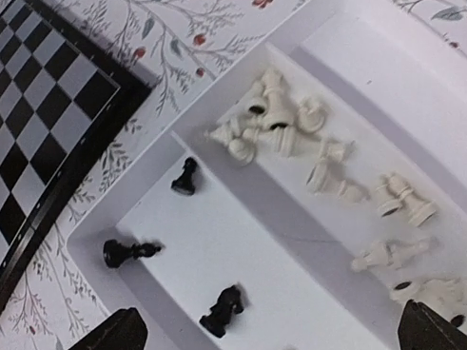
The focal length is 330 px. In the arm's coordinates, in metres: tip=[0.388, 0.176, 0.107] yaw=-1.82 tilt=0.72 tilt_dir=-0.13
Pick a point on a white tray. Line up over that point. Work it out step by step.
White tray: at (421, 114)
Going straight down, the gripper lands at: (286, 291)
Gap right in the picture: about 0.096 m
Gap up in the picture: about 0.108 m
Picture right, in the arm's axes = (cos(yaw), sin(yaw)) = (cos(-1.82), sin(-1.82)) = (-0.247, -0.969)
Picture up, in the arm's axes = (-sin(yaw), cos(yaw)) = (0.969, -0.247)
Move = gap right * picture right + gap up * picture up = 0.096 * (-0.247, -0.969) + 0.108 * (0.969, -0.247) = (0.081, -0.120) m
New position = tip + move = (0.388, 0.176) + (0.081, -0.120) = (0.469, 0.056) m
Length of the move = sqrt(0.081^2 + (-0.120)^2) = 0.145 m
Lined up to begin with (within 0.02 m)? 0.145 >= 0.02, so no
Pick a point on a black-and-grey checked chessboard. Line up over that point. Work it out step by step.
Black-and-grey checked chessboard: at (48, 100)
Going straight down, the gripper lands at: (286, 291)
Gap right in the picture: about -0.191 m
Gap up in the picture: about 0.140 m
Picture right, in the arm's axes = (cos(yaw), sin(yaw)) = (cos(-1.82), sin(-1.82)) = (-0.247, -0.969)
Picture up, in the arm's axes = (-sin(yaw), cos(yaw)) = (0.969, -0.247)
Move = gap right * picture right + gap up * picture up = -0.191 * (-0.247, -0.969) + 0.140 * (0.969, -0.247) = (0.183, 0.150) m
New position = tip + move = (0.388, 0.176) + (0.183, 0.150) = (0.571, 0.326) m
Length of the move = sqrt(0.183^2 + 0.150^2) = 0.237 m
Lined up to begin with (within 0.02 m)? 0.237 >= 0.02, so no
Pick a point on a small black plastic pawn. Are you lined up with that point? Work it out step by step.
Small black plastic pawn: at (183, 184)
Going straight down, the gripper lands at: (286, 291)
Gap right in the picture: about -0.061 m
Gap up in the picture: about 0.067 m
Picture right, in the arm's axes = (cos(yaw), sin(yaw)) = (cos(-1.82), sin(-1.82)) = (-0.247, -0.969)
Picture up, in the arm's axes = (-sin(yaw), cos(yaw)) = (0.969, -0.247)
Move = gap right * picture right + gap up * picture up = -0.061 * (-0.247, -0.969) + 0.067 * (0.969, -0.247) = (0.080, 0.043) m
New position = tip + move = (0.388, 0.176) + (0.080, 0.043) = (0.468, 0.219) m
Length of the move = sqrt(0.080^2 + 0.043^2) = 0.091 m
Lined up (within 0.02 m)? 0.091 >= 0.02, so no
